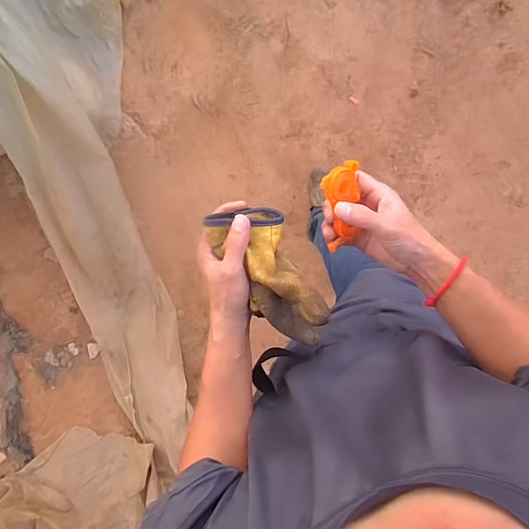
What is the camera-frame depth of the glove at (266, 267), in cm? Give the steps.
Opposite edges: (244, 207), (311, 345)
Physical size across the view ≈ 16.2 cm
Size in pixels = √((311 − 244)² + (345 − 207)²) = 153 px
Focal length ≈ 410 px
Depth = focal length × physical size ÷ size in pixels = 410 × 16.2 ÷ 153 = 43.4 cm
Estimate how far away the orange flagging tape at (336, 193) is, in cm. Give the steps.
Opposite edges: (339, 165), (343, 245)
Physical size across the view ≈ 8.3 cm
Size in pixels = √((343 − 339)² + (245 − 165)²) = 80 px
Depth = focal length × physical size ÷ size in pixels = 410 × 8.3 ÷ 80 = 42.5 cm
